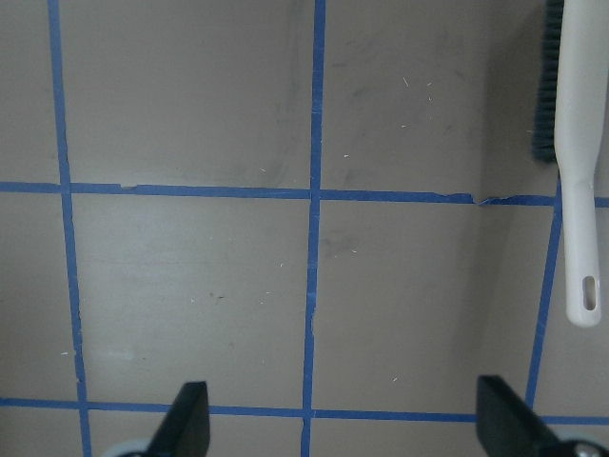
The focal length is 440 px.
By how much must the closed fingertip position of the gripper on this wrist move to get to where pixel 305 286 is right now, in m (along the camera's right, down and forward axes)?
(-0.012, -0.001, 0.287)

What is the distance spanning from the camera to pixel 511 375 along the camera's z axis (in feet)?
1.52

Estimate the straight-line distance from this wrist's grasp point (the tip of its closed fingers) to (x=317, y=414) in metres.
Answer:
0.35

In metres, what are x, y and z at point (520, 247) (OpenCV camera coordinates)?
(0.212, 0.017, 0.435)

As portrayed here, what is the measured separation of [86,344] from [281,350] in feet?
0.68

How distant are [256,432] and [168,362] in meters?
0.12

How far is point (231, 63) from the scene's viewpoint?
40.4 cm

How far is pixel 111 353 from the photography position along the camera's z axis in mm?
467

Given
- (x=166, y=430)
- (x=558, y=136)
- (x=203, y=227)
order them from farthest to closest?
1. (x=203, y=227)
2. (x=558, y=136)
3. (x=166, y=430)

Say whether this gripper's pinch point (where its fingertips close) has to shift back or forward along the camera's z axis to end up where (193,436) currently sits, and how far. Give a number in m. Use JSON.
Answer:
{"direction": "back", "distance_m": 0.033}

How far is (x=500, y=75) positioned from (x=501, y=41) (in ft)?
0.10

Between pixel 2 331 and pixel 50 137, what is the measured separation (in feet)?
0.71

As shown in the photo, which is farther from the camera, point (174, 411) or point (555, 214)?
point (555, 214)

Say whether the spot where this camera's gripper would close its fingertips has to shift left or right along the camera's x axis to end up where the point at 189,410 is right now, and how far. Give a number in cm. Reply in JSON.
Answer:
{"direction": "left", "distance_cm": 4.5}

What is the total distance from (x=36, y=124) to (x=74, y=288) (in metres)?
0.17

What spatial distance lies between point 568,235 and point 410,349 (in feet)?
0.62

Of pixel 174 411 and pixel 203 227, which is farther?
pixel 203 227

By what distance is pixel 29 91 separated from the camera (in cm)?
41.1

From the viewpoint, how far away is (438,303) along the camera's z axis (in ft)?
1.47

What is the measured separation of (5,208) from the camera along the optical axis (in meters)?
0.44

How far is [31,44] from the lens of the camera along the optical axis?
402mm

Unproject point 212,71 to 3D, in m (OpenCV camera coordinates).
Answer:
(-0.086, -0.146, 0.406)

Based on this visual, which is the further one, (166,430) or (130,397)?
(130,397)

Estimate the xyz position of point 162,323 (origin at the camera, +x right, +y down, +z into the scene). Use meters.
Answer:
(-0.149, 0.097, 0.459)

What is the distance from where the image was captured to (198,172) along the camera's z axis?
42.5 cm

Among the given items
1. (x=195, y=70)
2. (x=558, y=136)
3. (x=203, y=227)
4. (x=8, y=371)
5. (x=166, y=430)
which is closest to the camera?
(x=166, y=430)

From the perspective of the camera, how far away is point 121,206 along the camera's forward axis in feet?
1.42
